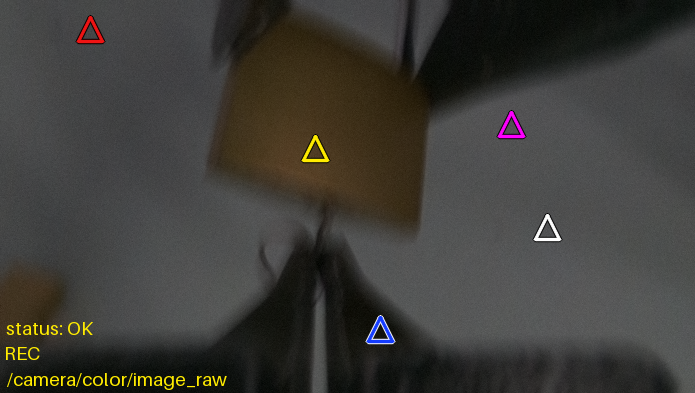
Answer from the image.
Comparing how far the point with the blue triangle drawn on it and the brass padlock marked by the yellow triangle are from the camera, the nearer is the point with the blue triangle drawn on it.
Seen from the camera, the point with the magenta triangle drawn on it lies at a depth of 36.2 cm.
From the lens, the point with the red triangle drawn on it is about 46.5 cm away.
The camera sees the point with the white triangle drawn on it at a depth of 32.8 cm.
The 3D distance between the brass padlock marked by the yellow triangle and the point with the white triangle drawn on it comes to 23.4 cm.
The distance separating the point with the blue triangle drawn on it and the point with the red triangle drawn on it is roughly 48.5 cm.
